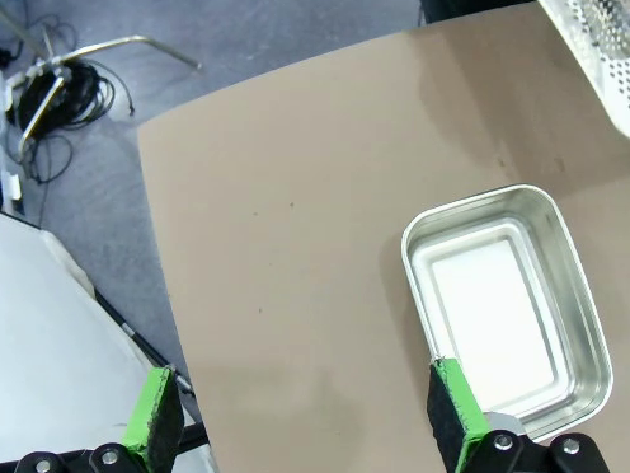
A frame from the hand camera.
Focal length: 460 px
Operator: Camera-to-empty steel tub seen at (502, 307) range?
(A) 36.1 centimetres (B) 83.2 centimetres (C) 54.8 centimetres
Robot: A
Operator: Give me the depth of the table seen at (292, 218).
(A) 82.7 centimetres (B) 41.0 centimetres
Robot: B
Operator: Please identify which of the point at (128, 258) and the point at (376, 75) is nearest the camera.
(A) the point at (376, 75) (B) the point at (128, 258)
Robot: A
